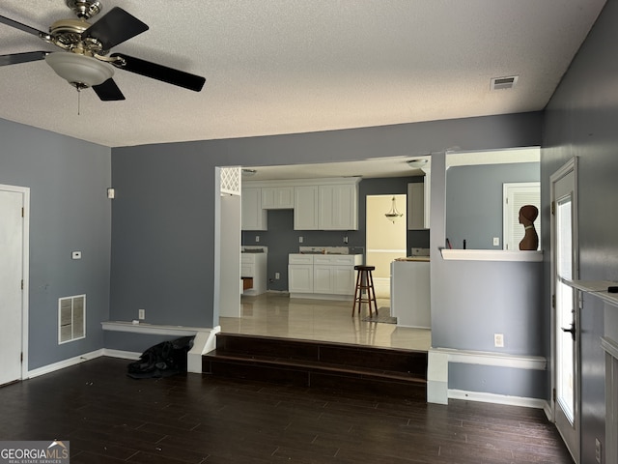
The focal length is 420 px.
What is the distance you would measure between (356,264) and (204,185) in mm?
3881

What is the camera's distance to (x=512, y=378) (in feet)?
12.3

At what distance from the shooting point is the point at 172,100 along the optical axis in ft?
11.4

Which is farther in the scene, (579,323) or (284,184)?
(284,184)

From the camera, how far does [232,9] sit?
6.99 feet

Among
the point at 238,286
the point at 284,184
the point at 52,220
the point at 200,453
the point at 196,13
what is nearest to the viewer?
the point at 196,13

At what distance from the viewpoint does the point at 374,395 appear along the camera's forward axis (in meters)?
3.93

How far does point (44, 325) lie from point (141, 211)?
1609 mm

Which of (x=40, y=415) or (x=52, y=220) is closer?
(x=40, y=415)

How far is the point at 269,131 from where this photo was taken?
4504 mm

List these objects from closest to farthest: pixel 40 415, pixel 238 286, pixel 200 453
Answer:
pixel 200 453 → pixel 40 415 → pixel 238 286

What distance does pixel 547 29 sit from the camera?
91.1 inches

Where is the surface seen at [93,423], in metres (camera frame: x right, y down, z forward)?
(-1.68, 1.49, 3.28)

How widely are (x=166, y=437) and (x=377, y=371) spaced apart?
1.98 metres

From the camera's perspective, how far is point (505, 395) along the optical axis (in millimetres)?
3771

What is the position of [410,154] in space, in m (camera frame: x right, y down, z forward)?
(1.00, -0.76, 4.12)

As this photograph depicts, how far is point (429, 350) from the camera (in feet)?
13.1

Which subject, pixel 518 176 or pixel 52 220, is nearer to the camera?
pixel 52 220

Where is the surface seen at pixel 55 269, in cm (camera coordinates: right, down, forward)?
(-275, 40, 459)

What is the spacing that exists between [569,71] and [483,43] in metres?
0.74

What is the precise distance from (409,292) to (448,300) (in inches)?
56.2

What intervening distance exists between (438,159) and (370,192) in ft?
13.6

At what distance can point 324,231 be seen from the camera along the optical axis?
28.0 ft
